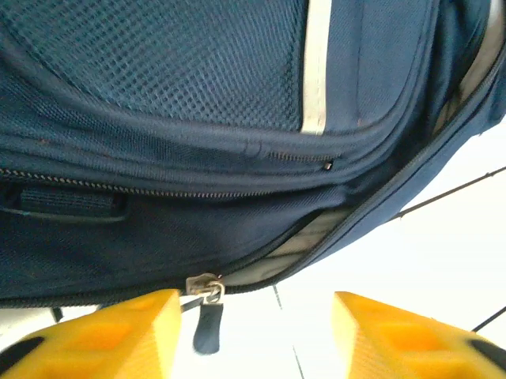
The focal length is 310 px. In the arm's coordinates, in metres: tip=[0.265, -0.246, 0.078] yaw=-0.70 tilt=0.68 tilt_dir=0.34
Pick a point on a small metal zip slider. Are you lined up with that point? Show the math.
Small metal zip slider: pixel (207, 287)
Where the gripper would land, going straight down: (224, 286)
Offset right in the image ≈ -0.007 m
Offset up in the image ≈ 0.001 m
Image right, in the arm's axes = (cos(yaw), sin(yaw)) = (cos(-0.70), sin(-0.70)) = (0.765, -0.644)
Image up, in the arm's axes = (-sin(yaw), cos(yaw)) = (0.644, 0.765)
Move = offset right × image right + offset up × image up = -0.007 × (0.765, -0.644) + 0.001 × (0.644, 0.765) = (-0.005, 0.005) m
Target = tip + move = (0.265, -0.246) + (-0.005, 0.005) = (0.260, -0.241) m
Length of the move = √((-0.005)² + 0.005²) = 0.007 m
Lined up (within 0.02 m)? 0.007 < 0.02, so yes
